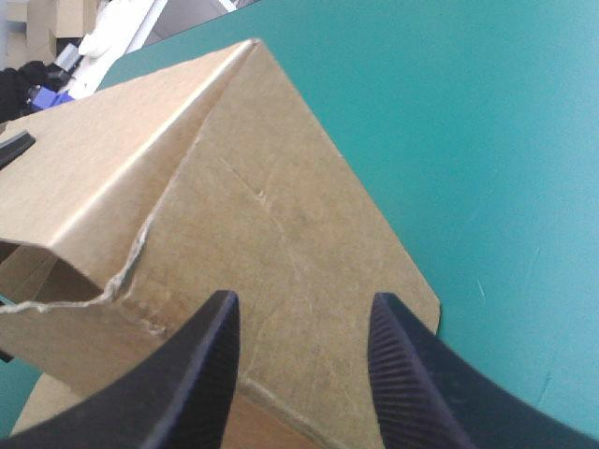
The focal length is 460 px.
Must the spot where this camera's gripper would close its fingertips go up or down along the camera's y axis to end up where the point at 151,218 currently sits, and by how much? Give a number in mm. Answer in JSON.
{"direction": "up", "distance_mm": 28}

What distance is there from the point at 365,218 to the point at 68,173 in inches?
4.84

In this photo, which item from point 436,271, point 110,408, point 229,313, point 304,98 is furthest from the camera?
point 304,98

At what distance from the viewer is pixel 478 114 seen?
312mm

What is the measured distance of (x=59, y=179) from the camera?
0.149 metres

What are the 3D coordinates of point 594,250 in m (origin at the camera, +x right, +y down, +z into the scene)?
(0.146, 0.023, 0.230)

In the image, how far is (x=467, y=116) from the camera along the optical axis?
0.317 metres

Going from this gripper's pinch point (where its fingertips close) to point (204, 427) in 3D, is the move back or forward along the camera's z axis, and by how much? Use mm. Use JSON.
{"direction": "back", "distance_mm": 35}

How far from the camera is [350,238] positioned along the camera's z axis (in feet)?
0.655

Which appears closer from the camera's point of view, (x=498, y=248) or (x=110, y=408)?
(x=110, y=408)

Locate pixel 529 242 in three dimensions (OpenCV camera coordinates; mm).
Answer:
(124, 22, 251)

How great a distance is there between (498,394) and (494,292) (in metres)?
0.188

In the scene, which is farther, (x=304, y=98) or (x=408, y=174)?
(x=304, y=98)

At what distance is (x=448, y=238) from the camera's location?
10.96 inches

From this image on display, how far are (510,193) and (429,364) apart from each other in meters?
0.215

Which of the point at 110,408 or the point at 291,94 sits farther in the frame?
the point at 291,94

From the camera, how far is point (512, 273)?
247mm

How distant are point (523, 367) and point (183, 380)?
0.198 meters

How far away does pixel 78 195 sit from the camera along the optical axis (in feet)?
0.416

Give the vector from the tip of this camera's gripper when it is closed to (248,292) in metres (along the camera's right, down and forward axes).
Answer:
(-0.017, -0.004, 0.025)

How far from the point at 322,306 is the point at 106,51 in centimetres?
113.8

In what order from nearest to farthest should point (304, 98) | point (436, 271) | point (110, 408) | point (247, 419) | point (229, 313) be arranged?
point (110, 408) < point (229, 313) < point (247, 419) < point (436, 271) < point (304, 98)

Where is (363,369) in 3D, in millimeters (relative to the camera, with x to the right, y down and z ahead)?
(27, 69, 193)

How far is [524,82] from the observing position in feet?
0.992

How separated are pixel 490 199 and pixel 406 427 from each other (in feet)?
0.709

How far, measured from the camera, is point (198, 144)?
140mm

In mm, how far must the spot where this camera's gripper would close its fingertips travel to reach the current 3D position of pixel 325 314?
57
